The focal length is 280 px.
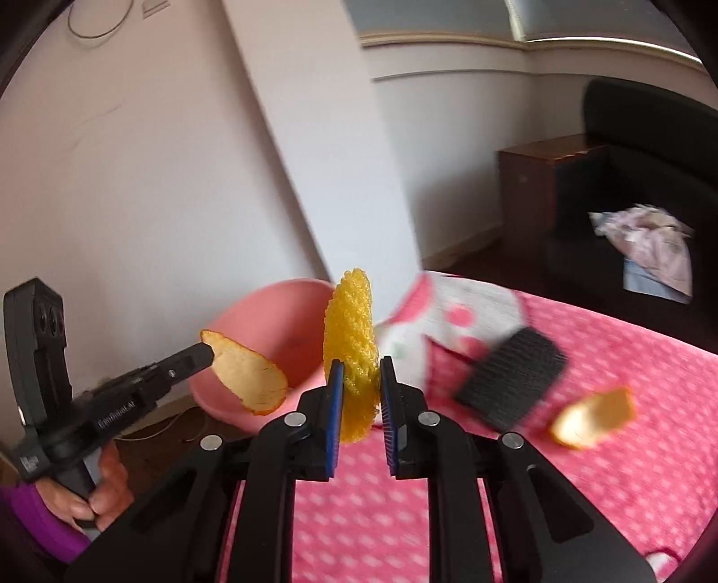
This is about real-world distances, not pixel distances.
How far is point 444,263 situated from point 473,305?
0.926 metres

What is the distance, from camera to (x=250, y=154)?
0.630 metres

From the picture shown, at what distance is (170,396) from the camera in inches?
35.16

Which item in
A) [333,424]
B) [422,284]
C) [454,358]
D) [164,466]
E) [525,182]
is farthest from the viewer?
[164,466]

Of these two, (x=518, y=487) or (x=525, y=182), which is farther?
(x=525, y=182)

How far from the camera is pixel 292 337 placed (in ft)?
1.484

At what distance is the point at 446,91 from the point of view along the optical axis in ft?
2.640

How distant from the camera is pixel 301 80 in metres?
0.486

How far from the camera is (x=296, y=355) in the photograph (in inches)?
18.43

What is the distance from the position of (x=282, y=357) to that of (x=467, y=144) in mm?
1052

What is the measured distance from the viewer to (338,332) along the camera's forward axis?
131 millimetres

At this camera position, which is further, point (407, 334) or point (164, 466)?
point (164, 466)

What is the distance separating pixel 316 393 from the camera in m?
0.094

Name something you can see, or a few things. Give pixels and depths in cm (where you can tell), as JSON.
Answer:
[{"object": "black net", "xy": [512, 381]}, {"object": "yellow foam net", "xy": [350, 341]}, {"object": "orange peel", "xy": [247, 377], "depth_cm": 19.4}]

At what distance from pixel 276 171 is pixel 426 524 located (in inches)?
31.01

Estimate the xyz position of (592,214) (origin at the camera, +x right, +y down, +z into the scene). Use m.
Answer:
(0.639, -0.223, 0.537)

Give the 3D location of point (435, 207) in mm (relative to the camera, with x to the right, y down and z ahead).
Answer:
(306, -358, 1057)
